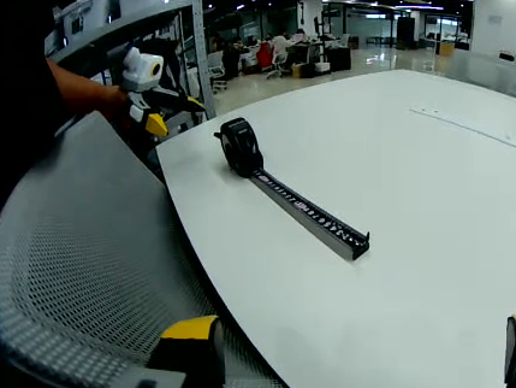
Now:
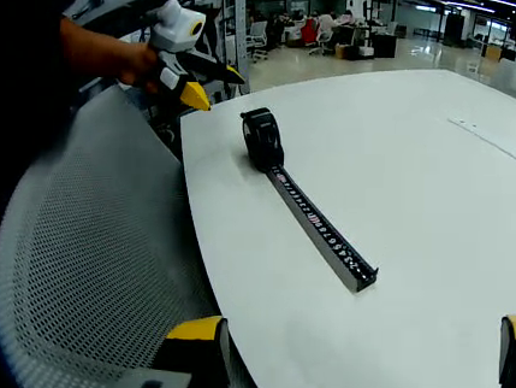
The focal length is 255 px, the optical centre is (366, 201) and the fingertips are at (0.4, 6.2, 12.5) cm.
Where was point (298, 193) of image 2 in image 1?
[282, 187]
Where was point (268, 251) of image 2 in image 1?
[261, 240]
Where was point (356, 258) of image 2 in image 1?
[347, 230]
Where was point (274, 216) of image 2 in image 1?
[261, 211]
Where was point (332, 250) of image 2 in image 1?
[323, 227]
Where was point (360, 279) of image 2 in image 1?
[354, 246]
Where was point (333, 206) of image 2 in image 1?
[318, 193]
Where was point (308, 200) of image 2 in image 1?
[292, 192]
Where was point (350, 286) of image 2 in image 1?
[345, 255]
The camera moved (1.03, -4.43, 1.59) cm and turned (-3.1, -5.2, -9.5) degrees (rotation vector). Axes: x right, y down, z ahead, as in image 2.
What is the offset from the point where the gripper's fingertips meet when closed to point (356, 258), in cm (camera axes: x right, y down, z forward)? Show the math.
In image 1: (347, 230)
Lens distortion: small
With the camera's turn undone = (347, 230) rotated by (3.1, 5.2, 9.5) degrees = (367, 214)
Disparity in y = 214 - 258 = -44 px
Pixels from centre = 214 - 201 = 13 px
Depth = (focal length · move down - pixels from centre · move ahead) / disparity = (255 · (-4.43) - 13 · 1.59) / (-44) = (-1129.65 - 20.67) / (-44) = -1150.32 / (-44) = 26.1 cm
Right of the camera = (x - centre x) · depth / focal length = (356 - 366) · 26.1 / 255 = -1.0 cm
Down from the camera = (y - centre y) · depth / focal length = (258 - 201) · 26.1 / 255 = 5.8 cm
Offset = (right, down, depth) - fingertips = (-1.0, 5.8, 26.1) - (0.4, 6.2, 12.5) = (-1.4, -0.4, 13.6) cm
Between the fingers? no
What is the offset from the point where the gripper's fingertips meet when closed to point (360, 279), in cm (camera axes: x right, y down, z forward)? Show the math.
In image 1: (354, 246)
Lens distortion: small
With the camera's turn undone = (354, 246) rotated by (3.1, 5.2, 9.5) degrees = (371, 231)
Disparity in y = 231 - 279 = -48 px
Pixels from centre = 231 - 201 = 30 px
Depth = (focal length · move down - pixels from centre · move ahead) / disparity = (255 · (-4.43) - 30 · 1.59) / (-48) = (-1129.65 - 47.7) / (-48) = -1177.35 / (-48) = 24.5 cm
Right of the camera ≈ -0.7 cm
Down from the camera ≈ 7.7 cm
Offset = (right, down, depth) - fingertips = (-0.7, 7.7, 24.5) - (0.4, 6.2, 12.5) = (-1.1, 1.5, 12.0) cm
Between the fingers? no
